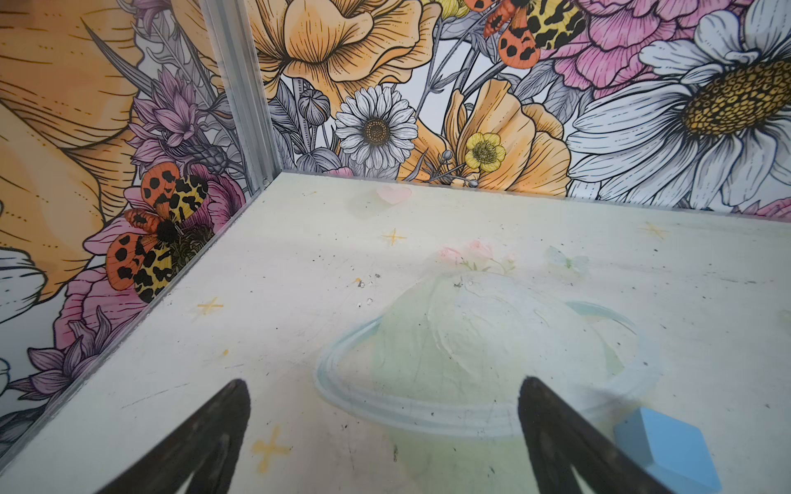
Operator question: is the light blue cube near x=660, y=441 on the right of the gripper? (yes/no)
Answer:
Yes
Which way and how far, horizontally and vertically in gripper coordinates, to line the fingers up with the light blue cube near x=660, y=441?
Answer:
15.5 centimeters to the right, 7.7 centimeters down
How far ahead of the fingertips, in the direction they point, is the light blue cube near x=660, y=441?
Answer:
2.8 centimeters
